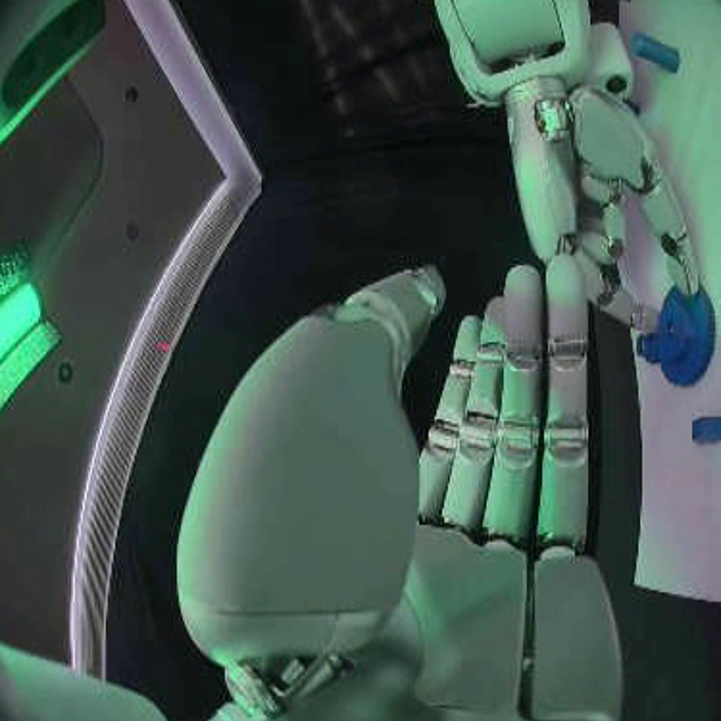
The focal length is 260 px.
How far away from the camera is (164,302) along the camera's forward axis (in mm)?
1059

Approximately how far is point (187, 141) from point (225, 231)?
0.469 metres

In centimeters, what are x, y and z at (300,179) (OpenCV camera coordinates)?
(-34.1, -79.5, 129.9)

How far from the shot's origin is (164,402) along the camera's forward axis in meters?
0.986

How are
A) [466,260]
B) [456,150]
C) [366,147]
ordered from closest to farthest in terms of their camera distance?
[466,260] < [456,150] < [366,147]

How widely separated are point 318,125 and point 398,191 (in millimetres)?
732

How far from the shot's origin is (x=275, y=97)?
1.171 m

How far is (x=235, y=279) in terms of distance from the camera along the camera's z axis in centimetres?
111.1

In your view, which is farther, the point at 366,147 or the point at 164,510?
the point at 366,147

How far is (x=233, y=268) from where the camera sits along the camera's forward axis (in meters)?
1.166

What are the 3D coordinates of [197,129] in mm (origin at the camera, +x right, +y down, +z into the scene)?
(-904, -990, 1053)

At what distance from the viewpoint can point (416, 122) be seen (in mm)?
1038

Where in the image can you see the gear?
(683, 339)

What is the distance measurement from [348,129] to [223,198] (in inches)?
29.48

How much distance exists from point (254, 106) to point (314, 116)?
0.371 meters

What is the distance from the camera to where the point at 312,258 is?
95.3cm

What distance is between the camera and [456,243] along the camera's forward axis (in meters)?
0.732

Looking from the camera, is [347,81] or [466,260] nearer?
[466,260]
